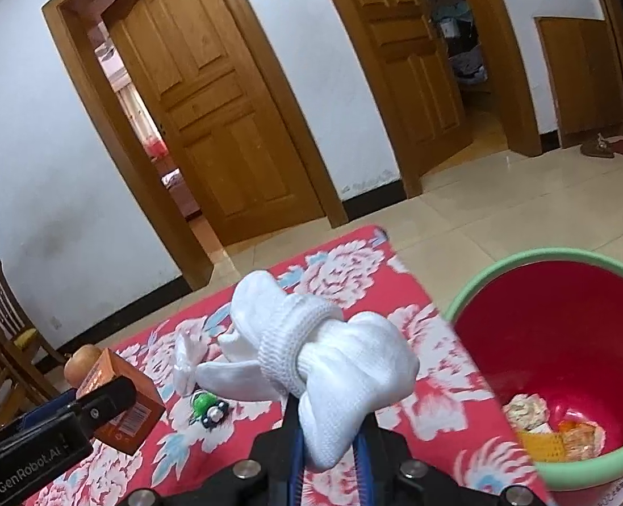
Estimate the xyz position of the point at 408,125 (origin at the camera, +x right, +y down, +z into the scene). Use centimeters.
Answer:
(58.6, -81.2, 202.1)

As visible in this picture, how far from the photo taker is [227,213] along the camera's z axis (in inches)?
89.70

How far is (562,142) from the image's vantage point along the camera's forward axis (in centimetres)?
178.2

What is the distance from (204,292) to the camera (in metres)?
1.94

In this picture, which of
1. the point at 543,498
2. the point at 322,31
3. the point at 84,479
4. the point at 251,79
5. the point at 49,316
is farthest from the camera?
the point at 49,316

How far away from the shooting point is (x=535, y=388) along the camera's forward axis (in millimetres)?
374

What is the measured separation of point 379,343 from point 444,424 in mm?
123

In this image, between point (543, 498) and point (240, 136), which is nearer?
point (543, 498)

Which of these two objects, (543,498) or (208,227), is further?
(208,227)

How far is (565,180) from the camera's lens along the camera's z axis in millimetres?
1454

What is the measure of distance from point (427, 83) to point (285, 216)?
1.30 m

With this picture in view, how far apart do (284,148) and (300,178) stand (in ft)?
0.67

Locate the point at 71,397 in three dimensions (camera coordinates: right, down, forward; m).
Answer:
(-0.172, 0.092, 0.188)

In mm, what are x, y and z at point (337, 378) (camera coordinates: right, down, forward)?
(8, 39, 104)

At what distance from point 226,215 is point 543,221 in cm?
185.5

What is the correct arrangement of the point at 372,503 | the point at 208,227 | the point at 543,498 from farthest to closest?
the point at 208,227 → the point at 543,498 → the point at 372,503

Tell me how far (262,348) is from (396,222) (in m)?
1.67

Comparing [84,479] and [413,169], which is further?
[413,169]

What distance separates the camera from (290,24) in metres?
1.45

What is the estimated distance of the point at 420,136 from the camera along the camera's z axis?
2.08 metres

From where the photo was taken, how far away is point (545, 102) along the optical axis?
1.68 metres

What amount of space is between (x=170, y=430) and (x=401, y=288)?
0.876 feet

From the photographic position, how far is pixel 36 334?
1.55 metres
